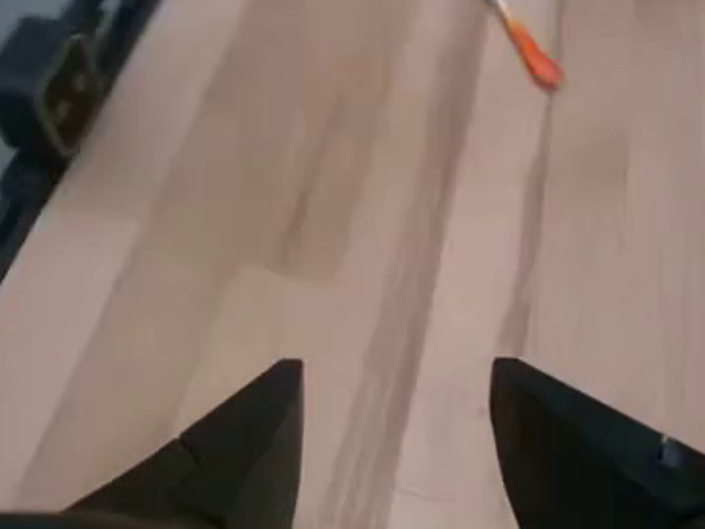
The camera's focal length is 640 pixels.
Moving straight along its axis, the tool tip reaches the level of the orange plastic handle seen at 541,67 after 30.5 centimeters.
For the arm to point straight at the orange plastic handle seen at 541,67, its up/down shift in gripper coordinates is 3.7 centimeters up.
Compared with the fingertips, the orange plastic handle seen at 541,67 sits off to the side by 11.1 centimeters right.
